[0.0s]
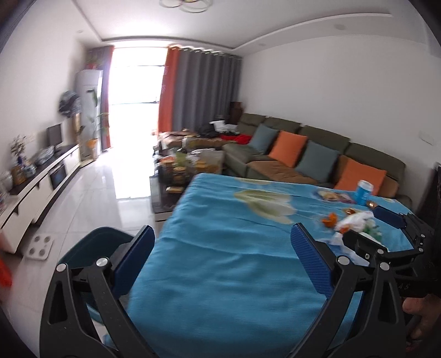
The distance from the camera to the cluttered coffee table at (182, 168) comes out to 1.15 m.
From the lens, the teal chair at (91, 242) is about 0.27 m away.
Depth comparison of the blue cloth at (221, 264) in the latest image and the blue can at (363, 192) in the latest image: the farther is the blue can.
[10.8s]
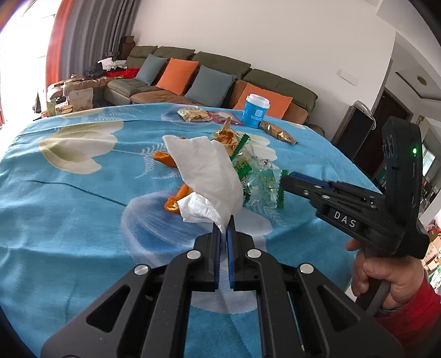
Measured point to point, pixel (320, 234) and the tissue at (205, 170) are 0.18 m apart.
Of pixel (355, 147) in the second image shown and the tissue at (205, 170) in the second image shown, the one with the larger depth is pixel (355, 147) in the second image shown.
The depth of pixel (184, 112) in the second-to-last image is 3.53 m.
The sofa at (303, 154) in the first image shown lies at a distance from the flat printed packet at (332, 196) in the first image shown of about 1.54 m.
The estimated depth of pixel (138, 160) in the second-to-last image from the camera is 2.67 m.
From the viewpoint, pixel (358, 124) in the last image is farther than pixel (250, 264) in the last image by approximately 0.95 m.
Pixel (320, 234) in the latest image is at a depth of 0.19 m.
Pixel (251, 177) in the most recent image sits 0.19 m from the camera.
